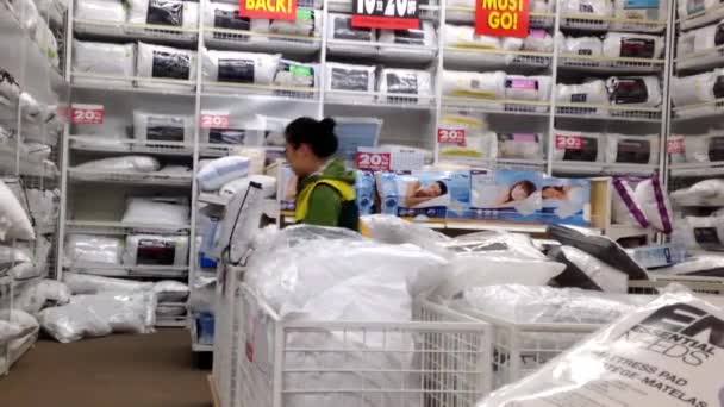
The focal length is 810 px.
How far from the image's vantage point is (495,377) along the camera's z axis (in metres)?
1.16

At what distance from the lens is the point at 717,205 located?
5.05m

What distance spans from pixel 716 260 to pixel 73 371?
2888mm

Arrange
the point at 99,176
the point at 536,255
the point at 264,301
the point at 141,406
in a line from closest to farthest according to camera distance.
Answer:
the point at 264,301, the point at 536,255, the point at 141,406, the point at 99,176

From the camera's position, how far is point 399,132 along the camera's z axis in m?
5.91

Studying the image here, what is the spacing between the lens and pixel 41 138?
171 inches

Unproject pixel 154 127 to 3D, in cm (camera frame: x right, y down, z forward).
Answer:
(-137, -50, 530)

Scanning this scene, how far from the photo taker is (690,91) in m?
5.25

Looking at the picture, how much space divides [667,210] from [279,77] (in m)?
2.82

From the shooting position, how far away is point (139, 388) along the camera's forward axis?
3.56m

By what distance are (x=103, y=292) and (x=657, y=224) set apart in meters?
3.45

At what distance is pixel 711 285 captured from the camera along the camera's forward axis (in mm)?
2189

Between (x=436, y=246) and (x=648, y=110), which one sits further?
(x=648, y=110)

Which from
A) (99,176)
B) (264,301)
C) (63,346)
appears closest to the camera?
(264,301)

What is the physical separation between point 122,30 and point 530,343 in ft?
15.5

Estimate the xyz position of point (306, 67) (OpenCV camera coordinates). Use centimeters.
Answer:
(-37, -91, 540)

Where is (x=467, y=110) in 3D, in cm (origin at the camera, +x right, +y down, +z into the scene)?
(72, -64, 551)

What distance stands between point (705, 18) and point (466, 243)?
13.9 ft

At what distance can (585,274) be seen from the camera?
5.24 feet

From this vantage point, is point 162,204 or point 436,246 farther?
point 162,204

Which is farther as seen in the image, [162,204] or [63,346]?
[162,204]

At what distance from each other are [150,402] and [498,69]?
145 inches

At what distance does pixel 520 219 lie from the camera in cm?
359
